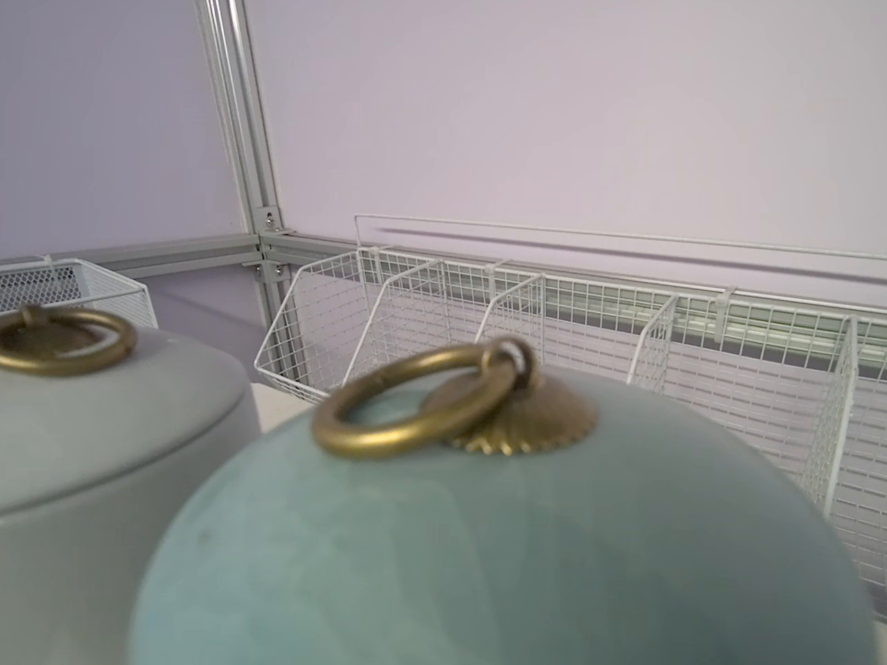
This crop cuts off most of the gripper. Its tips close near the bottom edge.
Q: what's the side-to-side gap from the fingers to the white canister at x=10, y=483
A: 0.079m left to line up with the white canister at x=10, y=483.
